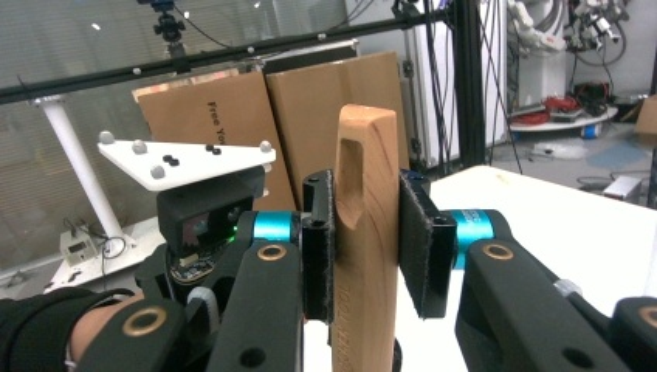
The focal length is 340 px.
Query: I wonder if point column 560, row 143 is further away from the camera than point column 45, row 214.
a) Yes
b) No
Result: a) Yes
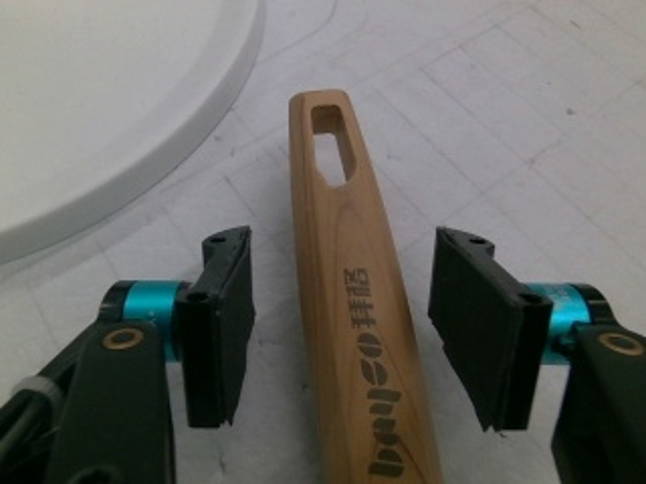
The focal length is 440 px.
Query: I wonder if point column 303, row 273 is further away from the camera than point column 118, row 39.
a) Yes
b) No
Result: b) No
